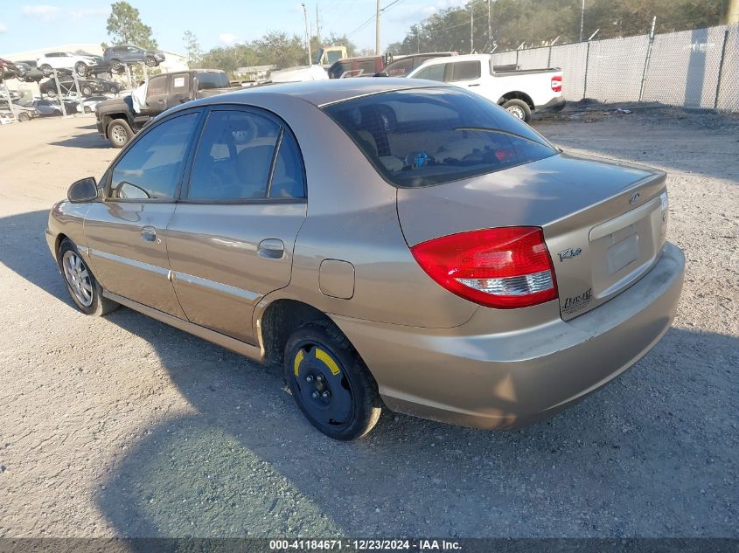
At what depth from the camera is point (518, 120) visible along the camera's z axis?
344 cm

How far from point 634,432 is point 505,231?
55.4 inches

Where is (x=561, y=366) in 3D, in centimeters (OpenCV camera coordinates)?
(75, 35, 217)

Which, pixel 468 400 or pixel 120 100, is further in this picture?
pixel 120 100

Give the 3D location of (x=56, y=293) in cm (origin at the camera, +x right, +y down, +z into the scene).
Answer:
(-311, 16, 553)

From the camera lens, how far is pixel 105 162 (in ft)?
46.8

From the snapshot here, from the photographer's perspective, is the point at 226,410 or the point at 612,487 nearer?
the point at 612,487

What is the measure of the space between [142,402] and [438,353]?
2123mm

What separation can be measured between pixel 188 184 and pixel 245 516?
194 cm

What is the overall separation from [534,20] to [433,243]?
61271 millimetres

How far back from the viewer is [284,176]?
112 inches

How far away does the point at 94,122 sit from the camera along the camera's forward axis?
80.8 ft

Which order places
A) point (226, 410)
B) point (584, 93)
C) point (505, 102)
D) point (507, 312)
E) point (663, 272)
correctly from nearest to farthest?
point (507, 312) → point (663, 272) → point (226, 410) → point (505, 102) → point (584, 93)

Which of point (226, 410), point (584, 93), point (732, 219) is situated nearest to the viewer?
point (226, 410)

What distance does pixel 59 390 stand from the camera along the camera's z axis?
3670mm

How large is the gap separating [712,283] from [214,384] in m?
3.74

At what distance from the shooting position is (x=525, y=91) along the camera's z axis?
46.0 ft

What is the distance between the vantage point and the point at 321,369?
2.82 metres

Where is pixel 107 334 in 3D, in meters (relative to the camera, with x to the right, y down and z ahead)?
(-2.11, 0.46, 4.48)

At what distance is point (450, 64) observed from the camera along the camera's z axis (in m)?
13.8

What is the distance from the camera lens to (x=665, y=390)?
308cm

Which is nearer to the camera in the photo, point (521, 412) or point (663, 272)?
point (521, 412)

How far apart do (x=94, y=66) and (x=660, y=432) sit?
131 feet
